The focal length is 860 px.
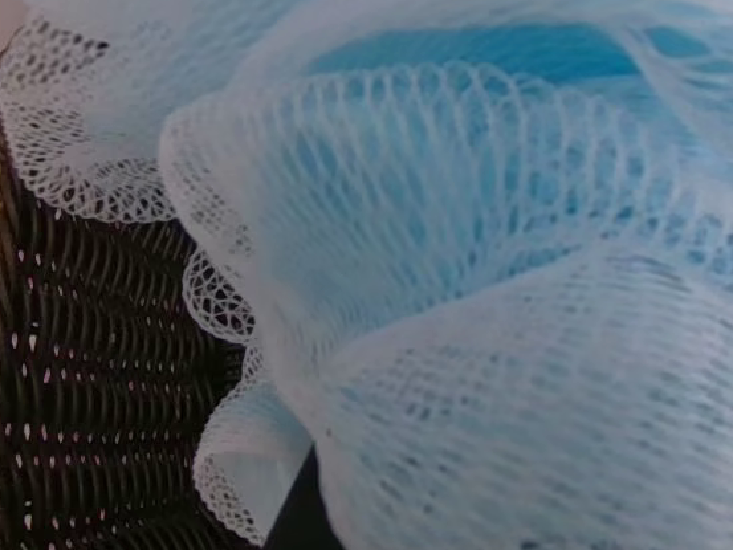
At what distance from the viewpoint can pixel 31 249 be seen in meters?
0.263

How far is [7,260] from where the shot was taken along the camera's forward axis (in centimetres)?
25.4

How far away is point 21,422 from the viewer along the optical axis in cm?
24.8

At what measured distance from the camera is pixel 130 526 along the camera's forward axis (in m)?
0.273

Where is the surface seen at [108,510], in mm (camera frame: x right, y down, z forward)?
(-73, 68, 269)

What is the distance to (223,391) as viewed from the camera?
33.0 centimetres

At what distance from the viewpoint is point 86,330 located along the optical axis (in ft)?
0.911

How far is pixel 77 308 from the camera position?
27.7 cm

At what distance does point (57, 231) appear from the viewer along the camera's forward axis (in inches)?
10.84

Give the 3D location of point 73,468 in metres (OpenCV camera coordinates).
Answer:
(-0.080, 0.054, 0.261)

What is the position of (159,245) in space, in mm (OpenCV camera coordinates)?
(-71, -11, 321)

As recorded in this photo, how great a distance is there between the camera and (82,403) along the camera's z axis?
0.885 ft
